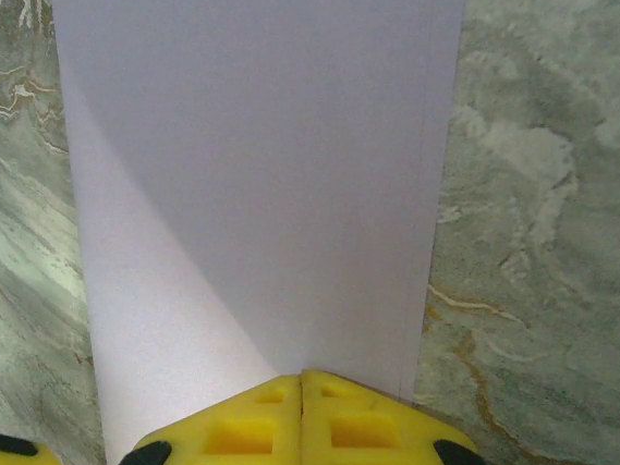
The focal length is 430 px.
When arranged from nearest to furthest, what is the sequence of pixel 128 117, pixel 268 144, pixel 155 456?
pixel 155 456, pixel 268 144, pixel 128 117

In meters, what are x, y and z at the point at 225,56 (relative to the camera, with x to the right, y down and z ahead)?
(-0.018, -0.037, 0.088)

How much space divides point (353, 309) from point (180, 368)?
61mm

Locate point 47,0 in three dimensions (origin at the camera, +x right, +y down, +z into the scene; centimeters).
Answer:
(-7.3, -6.4, 11.5)

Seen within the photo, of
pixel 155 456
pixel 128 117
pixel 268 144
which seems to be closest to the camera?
pixel 155 456

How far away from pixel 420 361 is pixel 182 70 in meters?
0.079

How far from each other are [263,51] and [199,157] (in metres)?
0.028

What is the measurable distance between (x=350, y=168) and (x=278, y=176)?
0.054 ft

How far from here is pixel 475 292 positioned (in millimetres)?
72

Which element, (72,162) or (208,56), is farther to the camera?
(72,162)

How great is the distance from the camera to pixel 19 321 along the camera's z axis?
0.168 metres

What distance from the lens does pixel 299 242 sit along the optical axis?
0.088 m

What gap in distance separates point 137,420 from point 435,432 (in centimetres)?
10.7

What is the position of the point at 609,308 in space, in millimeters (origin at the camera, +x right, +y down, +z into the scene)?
(43, 11, 62)

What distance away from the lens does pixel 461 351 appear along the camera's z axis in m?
0.075

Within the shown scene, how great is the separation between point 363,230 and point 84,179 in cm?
9.0

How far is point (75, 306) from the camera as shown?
5.57 inches

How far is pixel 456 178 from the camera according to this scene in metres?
0.069

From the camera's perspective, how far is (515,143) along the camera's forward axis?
64mm

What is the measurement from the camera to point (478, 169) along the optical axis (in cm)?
6.7

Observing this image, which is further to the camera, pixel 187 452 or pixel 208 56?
pixel 208 56

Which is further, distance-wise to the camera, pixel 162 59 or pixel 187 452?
pixel 162 59

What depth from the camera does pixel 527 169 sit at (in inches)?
2.52
